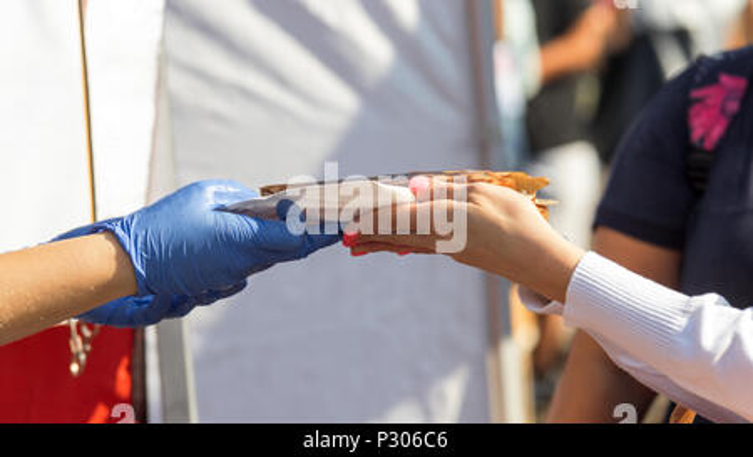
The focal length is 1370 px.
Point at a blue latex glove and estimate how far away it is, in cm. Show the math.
Pixel: (194, 251)
Endpoints: (84, 315), (335, 235)
Apparent size = sqrt((335 - 84)^2 + (315 - 235)^2) = 263 px
Physical size: about 20.3 cm
Distance from the camera = focal length * physical size / apparent size = 1370 * 20.3 / 263 = 105.7 cm
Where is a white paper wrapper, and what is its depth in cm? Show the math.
Pixel: (327, 201)
Endpoints: (225, 210), (412, 193)
Apparent size = sqrt((412 - 225)^2 + (210 - 193)^2) = 188 px
Physical size: about 14.3 cm
Distance from the camera = focal length * physical size / apparent size = 1370 * 14.3 / 188 = 104.2 cm
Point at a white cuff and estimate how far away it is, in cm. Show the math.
Pixel: (623, 305)
Endpoints: (569, 285), (683, 325)
Apparent size = sqrt((683 - 569)^2 + (325 - 285)^2) = 121 px
Physical size: about 9.4 cm
Distance from the camera = focal length * physical size / apparent size = 1370 * 9.4 / 121 = 106.4 cm
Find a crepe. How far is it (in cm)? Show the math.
Pixel: (467, 176)
Endpoints: (260, 189), (548, 183)
Apparent size = sqrt((548 - 260)^2 + (189 - 183)^2) = 288 px
Physical size: about 22.9 cm
Distance from the camera = focal length * physical size / apparent size = 1370 * 22.9 / 288 = 108.9 cm
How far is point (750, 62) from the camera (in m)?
1.32
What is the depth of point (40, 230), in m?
1.21
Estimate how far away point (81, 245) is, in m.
1.04
